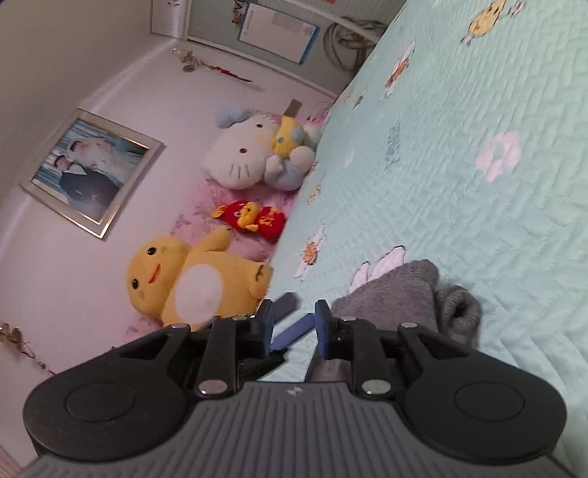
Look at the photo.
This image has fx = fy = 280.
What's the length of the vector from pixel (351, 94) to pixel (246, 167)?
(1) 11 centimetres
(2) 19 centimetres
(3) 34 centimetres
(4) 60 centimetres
4
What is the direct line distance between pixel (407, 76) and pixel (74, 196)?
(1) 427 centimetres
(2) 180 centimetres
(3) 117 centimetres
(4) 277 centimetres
2
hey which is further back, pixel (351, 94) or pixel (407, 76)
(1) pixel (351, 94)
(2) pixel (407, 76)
1
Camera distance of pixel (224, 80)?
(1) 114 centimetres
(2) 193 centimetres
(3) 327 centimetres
2
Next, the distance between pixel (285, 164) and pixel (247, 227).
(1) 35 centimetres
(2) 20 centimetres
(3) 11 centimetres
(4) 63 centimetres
1
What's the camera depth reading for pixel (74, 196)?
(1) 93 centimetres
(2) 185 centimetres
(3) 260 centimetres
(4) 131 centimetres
4
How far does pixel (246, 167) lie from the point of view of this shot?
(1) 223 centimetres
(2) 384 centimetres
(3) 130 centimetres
3
